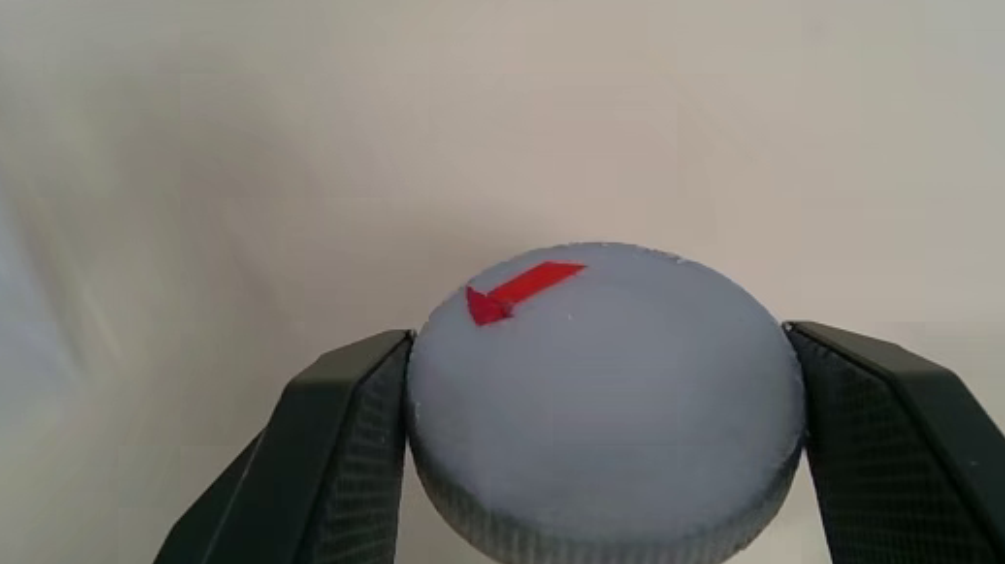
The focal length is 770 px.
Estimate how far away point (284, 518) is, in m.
0.062
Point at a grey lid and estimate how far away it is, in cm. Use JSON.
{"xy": [606, 406], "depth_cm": 8.7}
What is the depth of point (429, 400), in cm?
9.0
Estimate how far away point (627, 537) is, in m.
0.076
